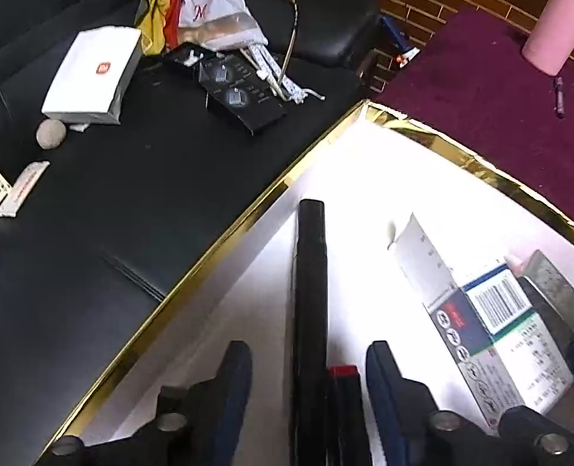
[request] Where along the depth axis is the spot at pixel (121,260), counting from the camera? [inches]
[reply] About 21.9 inches.
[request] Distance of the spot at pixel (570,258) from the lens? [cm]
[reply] 17.5 centimeters from the camera.
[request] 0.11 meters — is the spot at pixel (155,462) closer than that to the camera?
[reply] Yes
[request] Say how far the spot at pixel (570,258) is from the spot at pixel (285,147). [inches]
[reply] Just about 23.8 inches.
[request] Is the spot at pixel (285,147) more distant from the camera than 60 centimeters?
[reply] Yes
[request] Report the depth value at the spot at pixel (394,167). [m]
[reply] Estimated at 0.210 meters.
